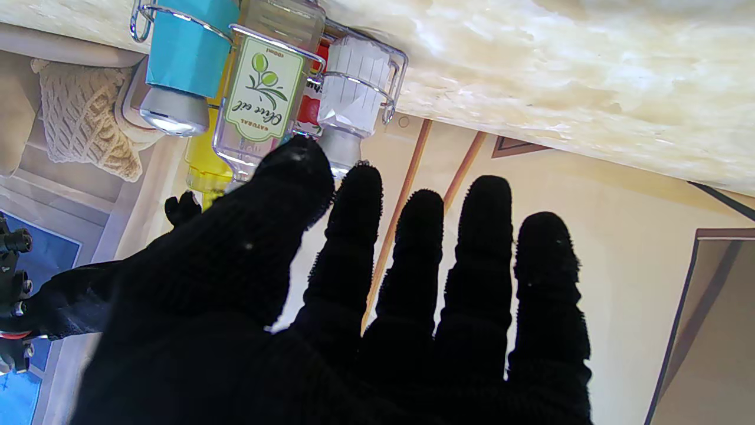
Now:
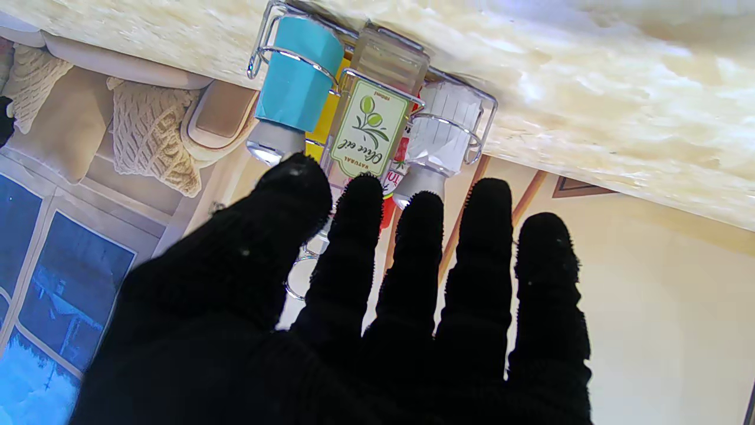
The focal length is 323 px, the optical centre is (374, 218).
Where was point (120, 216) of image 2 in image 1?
[59, 207]
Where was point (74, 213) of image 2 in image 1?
[10, 208]
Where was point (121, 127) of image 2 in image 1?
[51, 112]
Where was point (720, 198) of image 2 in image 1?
[636, 145]
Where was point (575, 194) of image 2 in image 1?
[512, 153]
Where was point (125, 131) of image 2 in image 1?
[56, 116]
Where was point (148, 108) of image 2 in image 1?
[78, 90]
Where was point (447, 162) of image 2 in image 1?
[357, 121]
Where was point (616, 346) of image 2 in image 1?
hidden
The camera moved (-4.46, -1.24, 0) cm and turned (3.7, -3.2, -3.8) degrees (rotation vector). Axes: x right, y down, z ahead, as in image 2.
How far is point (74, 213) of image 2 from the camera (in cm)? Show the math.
Same point in image 1: (10, 208)
Lens distortion: too large to triangulate
Depth ~ 53.7 cm
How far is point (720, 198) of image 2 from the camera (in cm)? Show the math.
Same point in image 1: (636, 145)
Lens distortion: too large to triangulate
Depth ~ 25.6 cm
